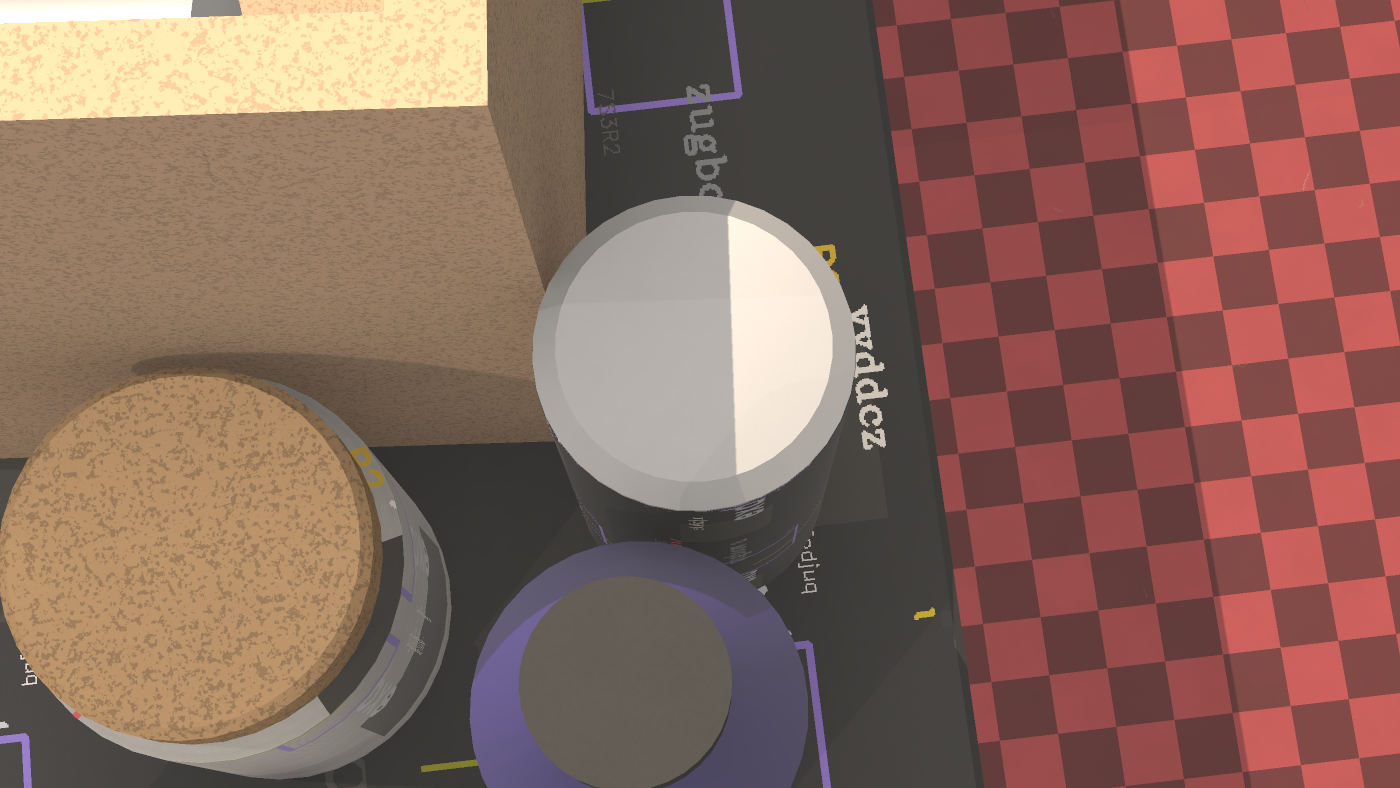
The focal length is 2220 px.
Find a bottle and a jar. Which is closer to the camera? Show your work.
Bottle: at (639, 678), depth ≈ 31.2 cm
Jar: at (223, 576), depth ≈ 38.8 cm
Depths: 31.2 < 38.8
Closer to the camera: bottle
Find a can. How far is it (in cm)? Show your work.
Position in the image: (697, 380)
Edge pixels: (533, 336), (843, 420)
Size in the image = √((843 - 533)² + (420 - 336)²) = 321 px
True size ≈ 5.2 cm
Distance = focal length × true size / size in the image = 2220 × 5.2 / 321 = 36.0 cm
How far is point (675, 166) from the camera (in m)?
0.506
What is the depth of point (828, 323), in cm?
36.0
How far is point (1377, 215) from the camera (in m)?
1.371
